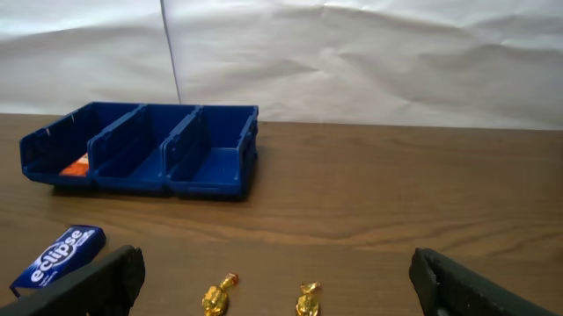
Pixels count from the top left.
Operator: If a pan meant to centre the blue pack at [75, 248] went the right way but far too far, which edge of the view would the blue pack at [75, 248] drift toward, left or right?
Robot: right
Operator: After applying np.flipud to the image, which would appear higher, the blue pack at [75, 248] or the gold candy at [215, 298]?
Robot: the gold candy
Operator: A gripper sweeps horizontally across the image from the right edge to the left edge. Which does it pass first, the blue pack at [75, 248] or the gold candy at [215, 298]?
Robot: the gold candy
